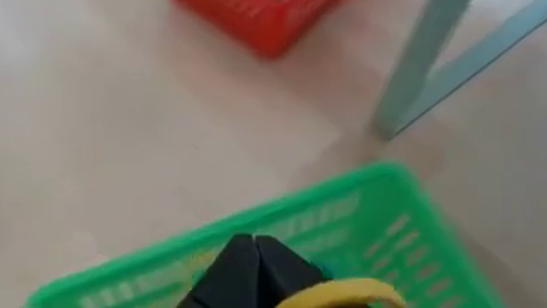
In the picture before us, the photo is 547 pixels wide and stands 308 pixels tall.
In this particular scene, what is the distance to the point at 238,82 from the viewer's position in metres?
0.286

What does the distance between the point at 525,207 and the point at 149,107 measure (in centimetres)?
20.3

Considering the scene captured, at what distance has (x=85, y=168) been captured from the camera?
0.247 meters

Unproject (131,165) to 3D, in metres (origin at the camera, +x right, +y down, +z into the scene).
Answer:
(-0.076, 0.006, 0.250)

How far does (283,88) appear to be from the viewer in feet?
0.939

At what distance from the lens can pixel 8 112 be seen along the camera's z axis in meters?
0.262

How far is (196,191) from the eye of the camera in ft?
0.805

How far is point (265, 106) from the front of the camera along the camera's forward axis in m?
0.278

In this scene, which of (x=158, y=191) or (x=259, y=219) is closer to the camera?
(x=259, y=219)

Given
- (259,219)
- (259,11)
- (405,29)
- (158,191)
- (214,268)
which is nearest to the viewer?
(214,268)

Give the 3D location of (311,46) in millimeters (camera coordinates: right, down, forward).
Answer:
(22, -66, 305)

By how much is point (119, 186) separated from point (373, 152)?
0.446 ft

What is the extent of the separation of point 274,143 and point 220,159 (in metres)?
0.031

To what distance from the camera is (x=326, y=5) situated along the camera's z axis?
1.023ft

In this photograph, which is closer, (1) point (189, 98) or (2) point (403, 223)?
(2) point (403, 223)

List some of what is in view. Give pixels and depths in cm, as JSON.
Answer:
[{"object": "red plastic basket", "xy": [253, 2], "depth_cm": 26.7}]

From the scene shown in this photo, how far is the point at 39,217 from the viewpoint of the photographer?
0.752ft

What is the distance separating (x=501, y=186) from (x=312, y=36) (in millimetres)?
138
